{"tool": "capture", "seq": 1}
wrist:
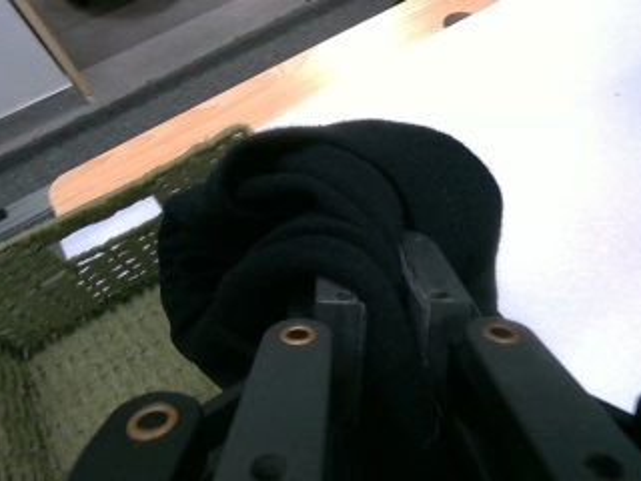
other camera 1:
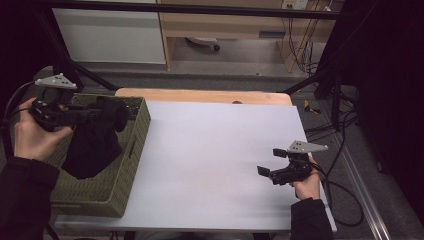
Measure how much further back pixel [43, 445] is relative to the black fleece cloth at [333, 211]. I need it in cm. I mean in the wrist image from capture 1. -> By about 22.8 cm.
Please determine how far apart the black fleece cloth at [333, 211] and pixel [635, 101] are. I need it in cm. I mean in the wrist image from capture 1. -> It comes to 51.9 cm.
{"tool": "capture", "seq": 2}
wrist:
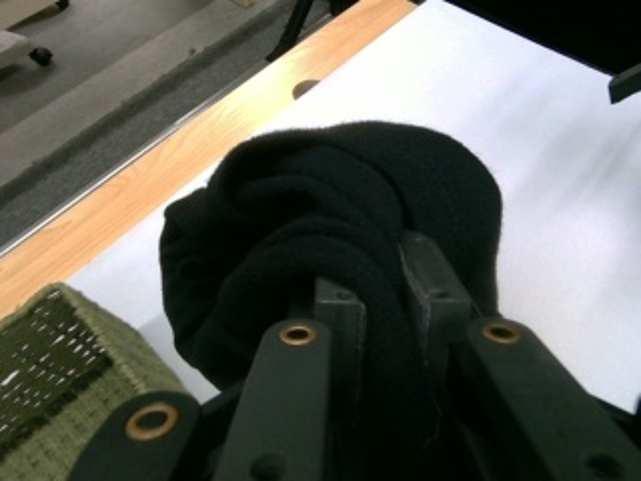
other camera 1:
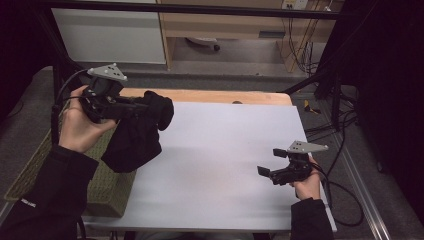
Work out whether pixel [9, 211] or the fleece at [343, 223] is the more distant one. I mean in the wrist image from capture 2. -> Pixel [9, 211] is more distant.
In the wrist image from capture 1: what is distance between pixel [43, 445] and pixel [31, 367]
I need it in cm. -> About 6.7 cm, straight-line.
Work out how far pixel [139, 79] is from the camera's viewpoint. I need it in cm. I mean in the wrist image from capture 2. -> It's 147.4 cm away.
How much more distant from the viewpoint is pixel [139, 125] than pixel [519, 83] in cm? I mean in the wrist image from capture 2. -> by 82.8 cm
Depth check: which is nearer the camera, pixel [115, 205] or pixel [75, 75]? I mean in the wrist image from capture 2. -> Pixel [115, 205], by the look of it.
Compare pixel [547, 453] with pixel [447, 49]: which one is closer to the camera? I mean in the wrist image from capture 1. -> Pixel [547, 453] is nearer the lens.
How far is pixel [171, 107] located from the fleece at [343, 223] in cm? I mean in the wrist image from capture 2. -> 146.1 cm or so.
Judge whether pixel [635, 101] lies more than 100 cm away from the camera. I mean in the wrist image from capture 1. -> no
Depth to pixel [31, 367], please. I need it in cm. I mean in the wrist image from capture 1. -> It's 36.0 cm away.
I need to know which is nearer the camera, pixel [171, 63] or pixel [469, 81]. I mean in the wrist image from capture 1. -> Pixel [469, 81], by the look of it.
